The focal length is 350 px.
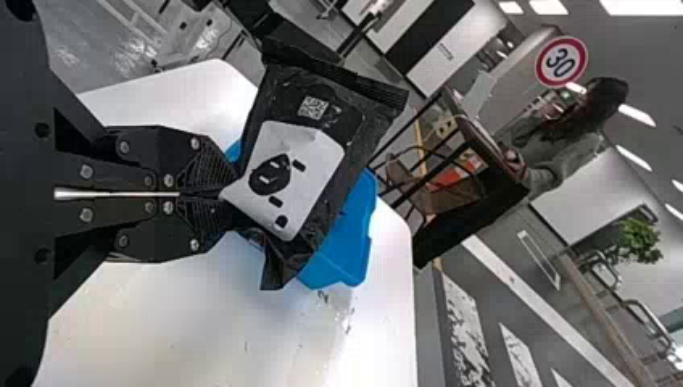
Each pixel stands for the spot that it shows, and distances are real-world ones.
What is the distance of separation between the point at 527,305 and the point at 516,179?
2616mm

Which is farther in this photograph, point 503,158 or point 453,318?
point 453,318

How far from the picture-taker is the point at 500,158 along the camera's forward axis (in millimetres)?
1715

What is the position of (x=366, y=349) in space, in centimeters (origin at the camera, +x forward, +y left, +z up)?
(48.6, -2.8, -21.9)

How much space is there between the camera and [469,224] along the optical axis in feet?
6.251

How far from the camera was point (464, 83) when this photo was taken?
598.8 cm

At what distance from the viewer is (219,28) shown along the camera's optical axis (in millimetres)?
2321

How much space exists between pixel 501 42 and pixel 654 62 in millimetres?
2325

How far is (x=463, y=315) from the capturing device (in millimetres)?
2541

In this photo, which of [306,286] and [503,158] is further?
[503,158]

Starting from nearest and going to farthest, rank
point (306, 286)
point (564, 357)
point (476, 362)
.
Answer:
point (306, 286) → point (476, 362) → point (564, 357)

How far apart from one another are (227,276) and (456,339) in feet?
7.248

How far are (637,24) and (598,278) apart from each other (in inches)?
179.35

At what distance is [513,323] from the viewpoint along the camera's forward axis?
309.9cm

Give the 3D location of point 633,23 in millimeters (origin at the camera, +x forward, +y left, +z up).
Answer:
(3547, -2937, 1725)

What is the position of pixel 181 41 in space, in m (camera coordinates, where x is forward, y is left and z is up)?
(1.943, 0.924, 0.846)

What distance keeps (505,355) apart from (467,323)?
1.061 ft

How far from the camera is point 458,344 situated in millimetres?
2222

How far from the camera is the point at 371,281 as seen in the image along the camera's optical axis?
1.987 feet

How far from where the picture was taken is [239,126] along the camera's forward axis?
62.2 centimetres

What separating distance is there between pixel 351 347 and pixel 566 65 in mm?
3593

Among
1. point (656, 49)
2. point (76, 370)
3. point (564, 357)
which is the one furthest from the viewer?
point (656, 49)

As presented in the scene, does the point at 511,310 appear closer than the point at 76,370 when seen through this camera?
No
